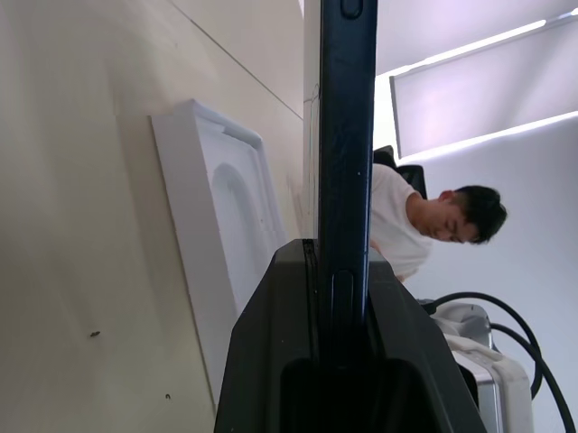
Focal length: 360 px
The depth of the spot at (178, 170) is 0.192 meters.
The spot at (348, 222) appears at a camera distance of 0.063 meters.
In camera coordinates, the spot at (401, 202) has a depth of 1.015 meters.
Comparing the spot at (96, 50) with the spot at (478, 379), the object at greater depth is the spot at (96, 50).
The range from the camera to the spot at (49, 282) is 0.124 meters.
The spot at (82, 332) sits 0.131 meters from the camera.
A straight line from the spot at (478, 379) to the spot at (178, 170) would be 0.171 meters long.
